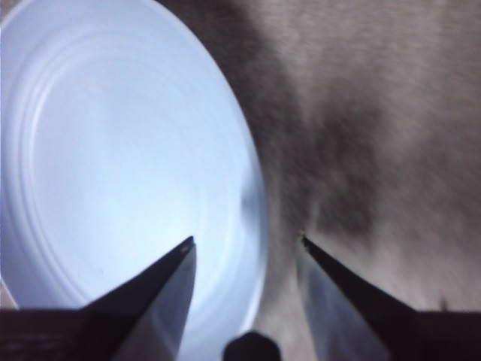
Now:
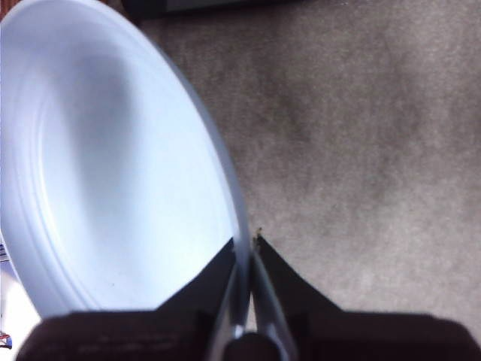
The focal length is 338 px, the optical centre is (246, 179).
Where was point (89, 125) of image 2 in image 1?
out of view
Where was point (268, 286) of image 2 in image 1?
on the gripper
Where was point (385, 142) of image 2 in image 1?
[305, 169]
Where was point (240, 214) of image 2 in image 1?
moved
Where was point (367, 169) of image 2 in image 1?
[284, 202]
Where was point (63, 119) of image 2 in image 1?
out of view
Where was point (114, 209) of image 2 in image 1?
out of view
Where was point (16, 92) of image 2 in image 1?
out of view
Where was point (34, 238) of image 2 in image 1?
out of view
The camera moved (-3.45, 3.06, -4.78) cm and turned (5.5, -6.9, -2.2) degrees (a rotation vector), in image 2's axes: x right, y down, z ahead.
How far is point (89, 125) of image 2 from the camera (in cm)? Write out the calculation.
Same point in image 1: out of view, so can't triangulate
Estimated depth ≈ 18.6 cm
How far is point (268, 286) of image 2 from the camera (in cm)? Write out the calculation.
Same point in image 1: it moves with the camera, so can't triangulate
Estimated depth ≈ 9.2 cm
